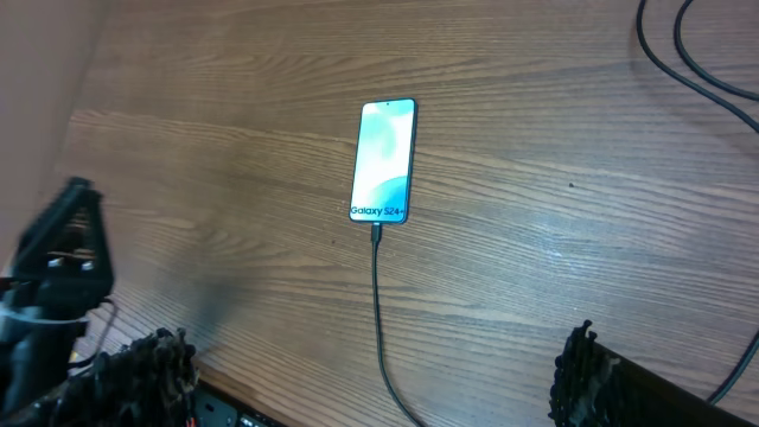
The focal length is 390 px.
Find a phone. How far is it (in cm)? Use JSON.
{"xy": [388, 116], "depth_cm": 48.9}
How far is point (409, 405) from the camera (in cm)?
41.7
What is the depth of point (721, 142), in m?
0.351
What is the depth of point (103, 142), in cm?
75.0
